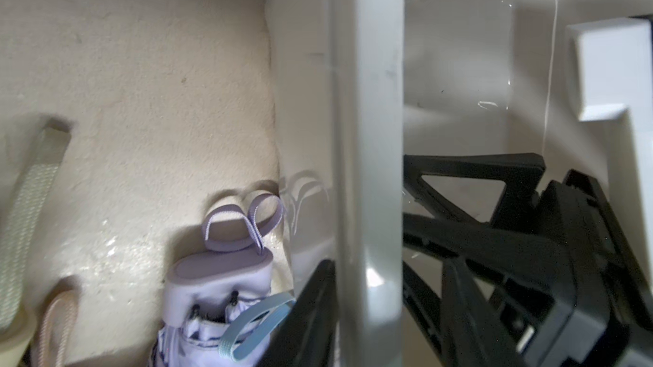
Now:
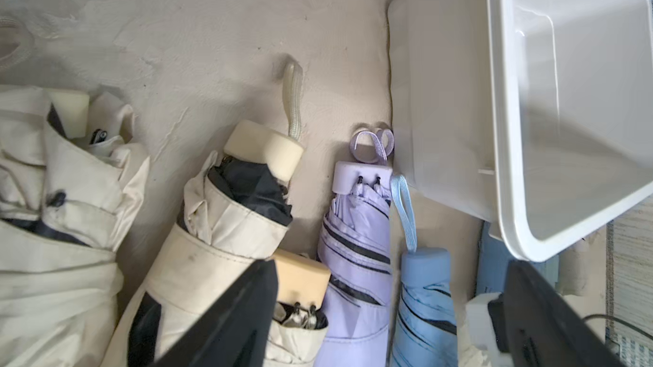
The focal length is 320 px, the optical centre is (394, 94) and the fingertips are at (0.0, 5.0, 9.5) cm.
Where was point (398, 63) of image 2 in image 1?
[281, 99]
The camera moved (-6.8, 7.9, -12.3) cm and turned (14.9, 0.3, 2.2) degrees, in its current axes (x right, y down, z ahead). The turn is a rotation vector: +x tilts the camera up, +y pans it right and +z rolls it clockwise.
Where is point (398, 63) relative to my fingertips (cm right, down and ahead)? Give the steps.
In image 1: (281, 99)
Lens distortion: small
With the camera's turn undone = (281, 99) rotated by (-14.9, -0.3, -2.2) degrees = (276, 189)
Disparity in y = 189 - 63 = 126 px
Pixels from centre = 189 - 94 = 95 px
Depth = (focal length * move down - pixels from centre * move ahead) / disparity = (320 * 7.9 - 95 * (-12.3)) / 126 = (2528 - (-1168.5)) / 126 = 3696.5 / 126 = 29.3 cm
Right of the camera ~ 0.4 cm
Down from the camera ~ -2.7 cm
Offset = (right, down, depth) - fingertips = (0.4, -2.7, 29.3) - (0.0, 5.0, 9.5) = (0.4, -7.7, 19.8) cm
Would closing now pinch that exact spot? no
